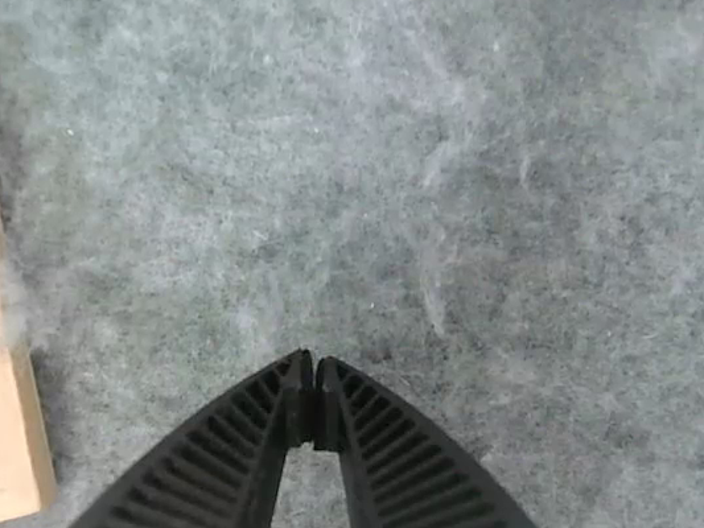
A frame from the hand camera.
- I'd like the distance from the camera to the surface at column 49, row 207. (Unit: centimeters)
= 14.2
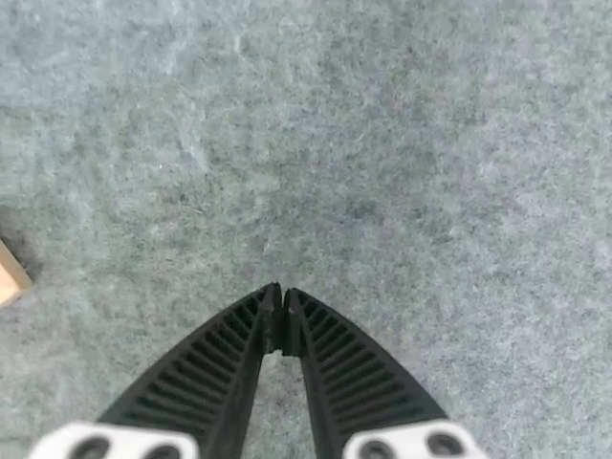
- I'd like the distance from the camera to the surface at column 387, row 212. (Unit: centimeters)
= 16.7
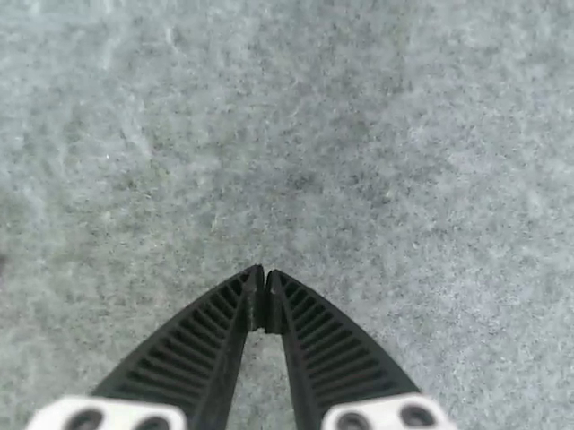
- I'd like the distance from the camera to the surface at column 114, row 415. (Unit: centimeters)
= 7.2
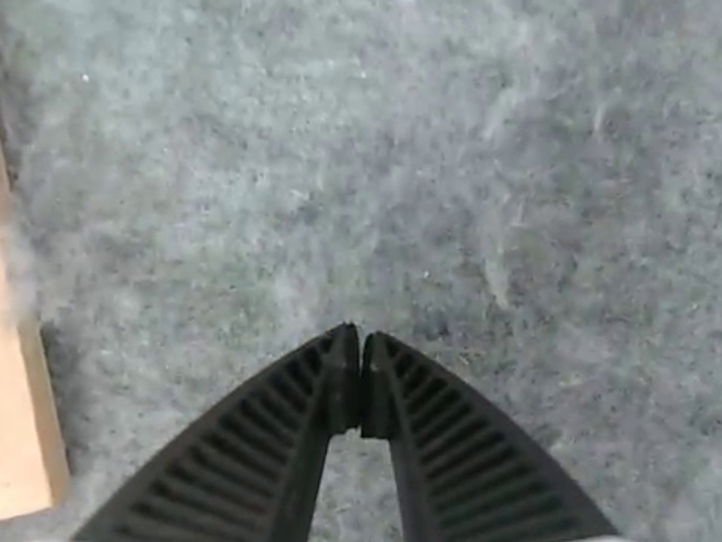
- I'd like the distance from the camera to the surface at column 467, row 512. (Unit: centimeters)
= 8.7
